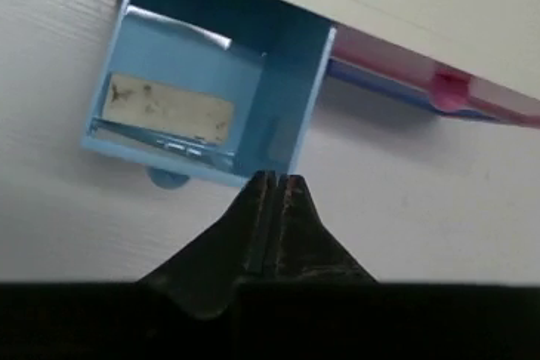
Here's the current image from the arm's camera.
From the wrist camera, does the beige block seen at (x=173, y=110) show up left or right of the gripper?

Left

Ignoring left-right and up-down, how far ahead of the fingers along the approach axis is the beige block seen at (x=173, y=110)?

8.0 cm

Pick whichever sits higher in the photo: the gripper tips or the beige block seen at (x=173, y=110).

The beige block seen at (x=173, y=110)

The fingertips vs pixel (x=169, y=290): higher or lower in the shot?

Higher

